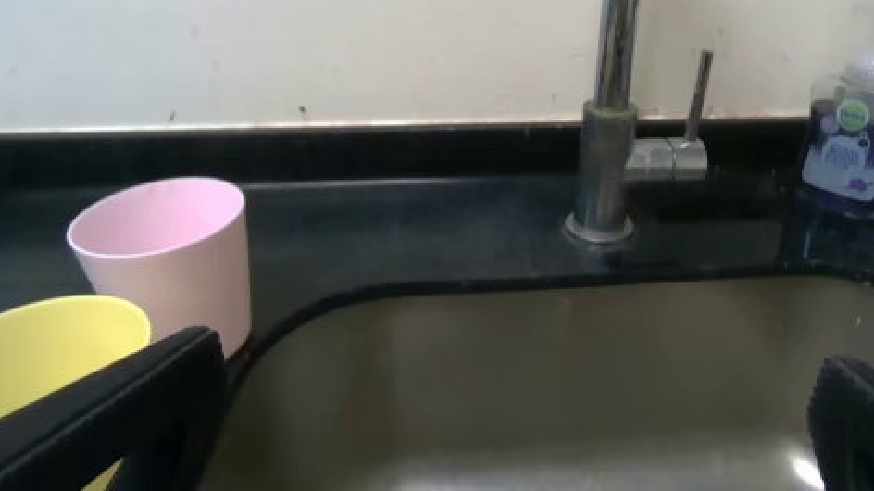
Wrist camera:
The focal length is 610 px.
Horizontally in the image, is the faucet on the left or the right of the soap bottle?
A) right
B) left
B)
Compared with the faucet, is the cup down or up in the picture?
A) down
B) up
A)
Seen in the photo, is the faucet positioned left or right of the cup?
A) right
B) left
A)
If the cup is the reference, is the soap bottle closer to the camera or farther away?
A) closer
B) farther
B)
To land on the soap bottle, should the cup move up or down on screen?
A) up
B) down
A)
